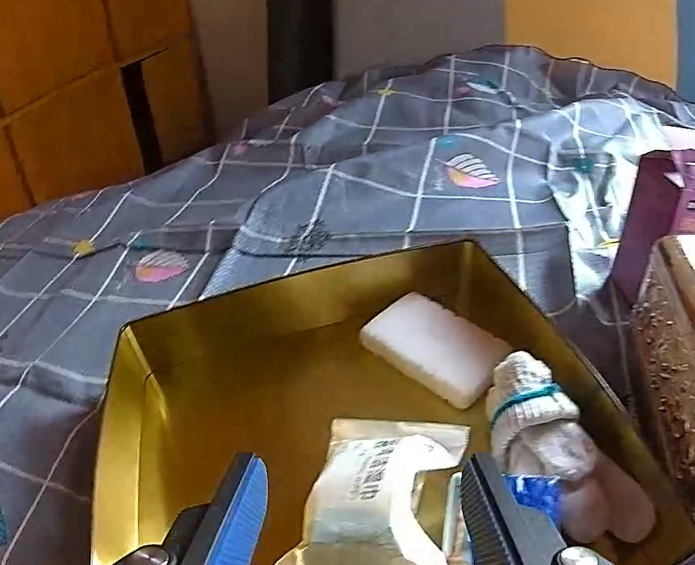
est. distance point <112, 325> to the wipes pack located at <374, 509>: 341 mm
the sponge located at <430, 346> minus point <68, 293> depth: -158 mm
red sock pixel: no red sock visible
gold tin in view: yep
